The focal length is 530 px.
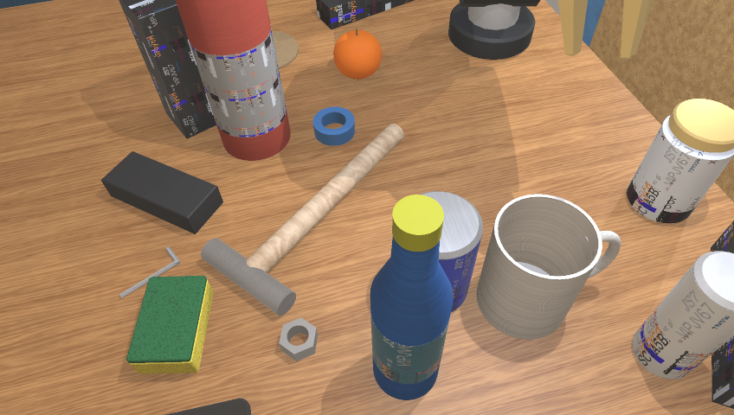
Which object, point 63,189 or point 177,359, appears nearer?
point 177,359

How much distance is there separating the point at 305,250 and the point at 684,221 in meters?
0.419

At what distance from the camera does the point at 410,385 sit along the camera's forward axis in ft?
1.448

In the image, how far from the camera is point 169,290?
0.509 metres

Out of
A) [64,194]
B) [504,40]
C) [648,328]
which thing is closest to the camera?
[648,328]

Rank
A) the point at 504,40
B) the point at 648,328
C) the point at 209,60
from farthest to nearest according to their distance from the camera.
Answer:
the point at 504,40 > the point at 209,60 > the point at 648,328

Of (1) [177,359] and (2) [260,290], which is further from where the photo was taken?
(2) [260,290]

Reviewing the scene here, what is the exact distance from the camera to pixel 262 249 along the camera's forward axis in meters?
0.545

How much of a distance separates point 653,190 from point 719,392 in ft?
0.671

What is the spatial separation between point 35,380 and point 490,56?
67.9cm

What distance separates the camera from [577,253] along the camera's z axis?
0.484 meters

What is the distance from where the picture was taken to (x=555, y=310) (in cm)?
46.1

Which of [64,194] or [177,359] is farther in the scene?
[64,194]

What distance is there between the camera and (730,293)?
379 mm

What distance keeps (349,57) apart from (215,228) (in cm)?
29.4

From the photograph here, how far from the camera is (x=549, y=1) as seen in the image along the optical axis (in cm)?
235.8

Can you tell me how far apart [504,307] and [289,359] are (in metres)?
0.205

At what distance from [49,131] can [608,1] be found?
119.9cm

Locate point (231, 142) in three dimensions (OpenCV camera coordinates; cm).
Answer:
(-16.5, -7.9, 64.3)

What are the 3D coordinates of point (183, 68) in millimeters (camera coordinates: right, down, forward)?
(-215, -163, 620)

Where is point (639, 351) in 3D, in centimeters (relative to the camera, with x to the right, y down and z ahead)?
(24.7, 13.1, 47.9)

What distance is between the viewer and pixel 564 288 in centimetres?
42.9

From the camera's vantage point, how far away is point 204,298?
20.17 inches
